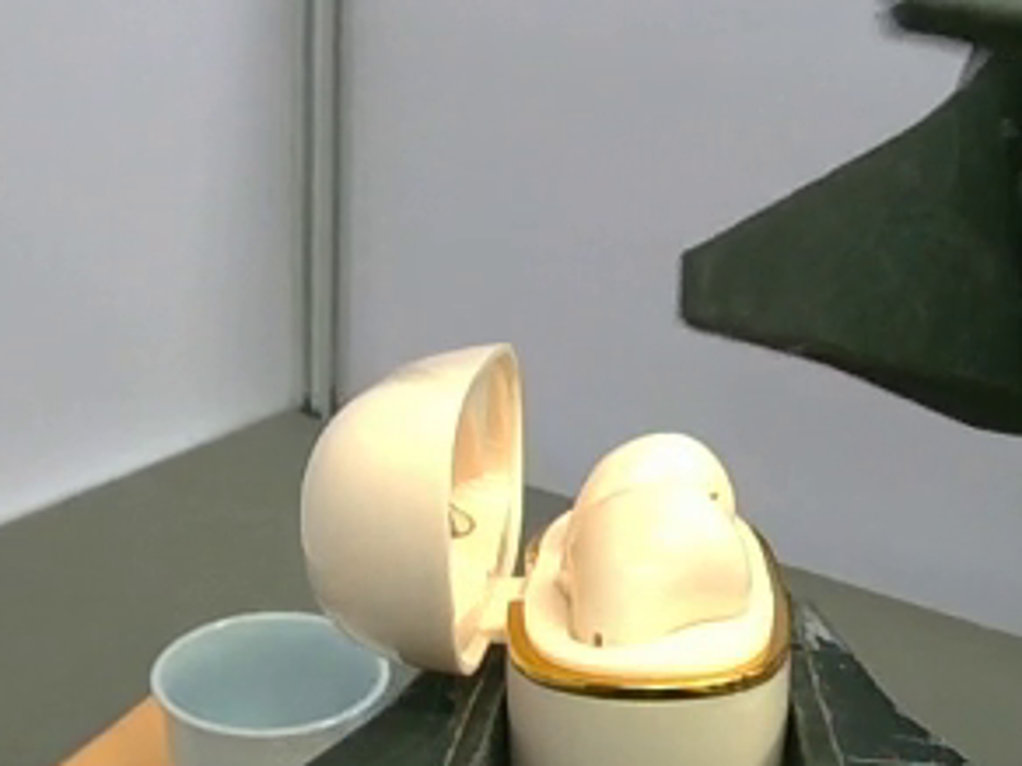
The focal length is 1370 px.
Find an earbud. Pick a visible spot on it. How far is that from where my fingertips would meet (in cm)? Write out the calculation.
Where the fingertips would meet: pixel (649, 633), depth ~ 14.9 cm
Earbud: pixel (659, 561), depth ~ 10.0 cm
Ahead = object depth - fingertip depth = 10.0 - 14.9 = -4.9 cm
Right of the fingertips ~ 0.0 cm
Down from the fingertips ~ -1.2 cm
Total distance = sqrt(ahead**2 + right**2 + down**2) = sqrt((-4.9)**2 + 0.0**2 + (-1.2)**2) = 5.0 cm
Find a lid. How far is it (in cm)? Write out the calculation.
Position in the image: (418, 463)
Opposite edges: (411, 365), (411, 662)
Size in the image = 662 - 365 = 297 px
Physical size ~ 2.4 cm
Depth = focal length * physical size / size in the image = 1370 * 2.4 / 297 = 11.1 cm
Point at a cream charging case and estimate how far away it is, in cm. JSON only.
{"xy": [649, 725], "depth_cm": 9.9}
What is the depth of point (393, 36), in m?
0.958
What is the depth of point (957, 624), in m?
0.801
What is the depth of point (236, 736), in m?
0.475
